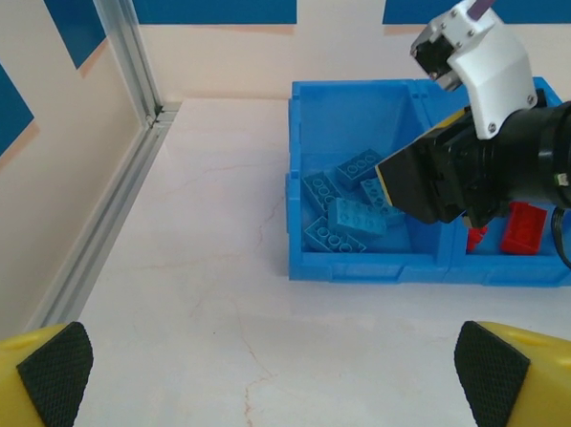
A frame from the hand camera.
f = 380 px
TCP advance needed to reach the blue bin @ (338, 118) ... 43 cm.
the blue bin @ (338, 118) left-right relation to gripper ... Right.
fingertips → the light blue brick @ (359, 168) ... 42 cm.
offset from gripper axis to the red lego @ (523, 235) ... 28 cm right, 14 cm down.
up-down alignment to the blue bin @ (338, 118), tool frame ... 4 cm down.
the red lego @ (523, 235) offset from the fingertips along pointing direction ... 28 cm.
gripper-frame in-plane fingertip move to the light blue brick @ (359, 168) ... 12 cm right, 10 cm down.
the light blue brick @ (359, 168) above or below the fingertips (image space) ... Above.
